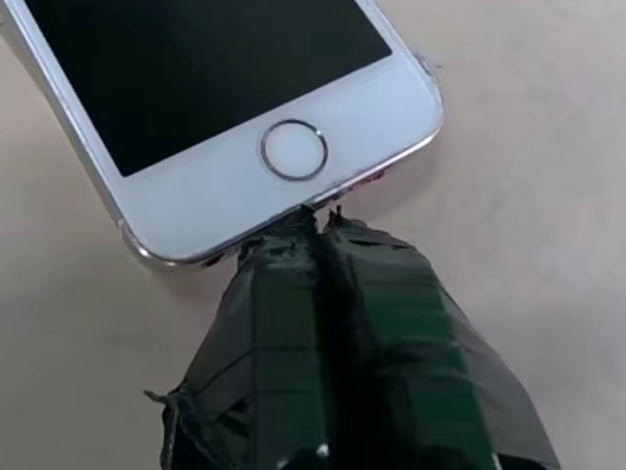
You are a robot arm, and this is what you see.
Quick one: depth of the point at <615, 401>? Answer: Roughly 0.120 m from the viewpoint.
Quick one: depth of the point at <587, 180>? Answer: Roughly 0.131 m from the viewpoint.
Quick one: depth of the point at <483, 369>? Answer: Roughly 0.066 m from the viewpoint.
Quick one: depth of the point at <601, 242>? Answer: Roughly 0.128 m from the viewpoint.
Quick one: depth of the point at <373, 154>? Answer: Roughly 0.110 m from the viewpoint.
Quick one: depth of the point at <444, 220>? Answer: Roughly 0.120 m from the viewpoint.
